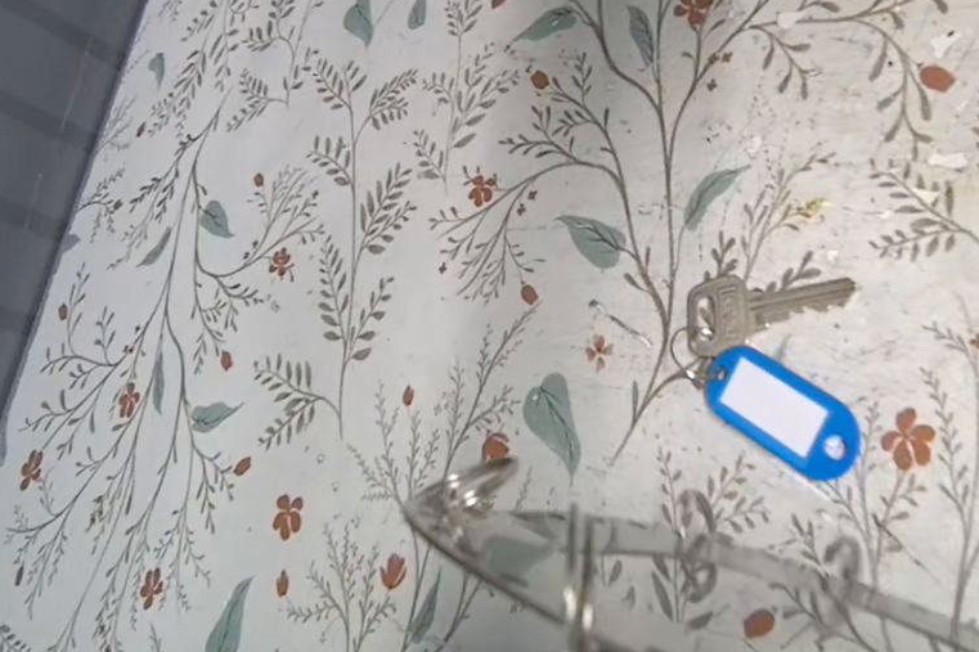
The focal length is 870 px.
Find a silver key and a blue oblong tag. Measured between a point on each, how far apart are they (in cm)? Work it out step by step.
Silver key: at (727, 310), depth ≈ 27.4 cm
Blue oblong tag: at (769, 407), depth ≈ 25.5 cm
Offset in the image plane ≈ 2.6 cm
Depth offset = 27.4 − 25.5 = 1.9 cm
Distance = √(offset in the image plane² + depth offset²) = √(2.6² + 1.9²) = 3.2 cm
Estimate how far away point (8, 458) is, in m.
0.460
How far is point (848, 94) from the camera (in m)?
0.277
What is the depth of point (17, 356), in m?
0.523
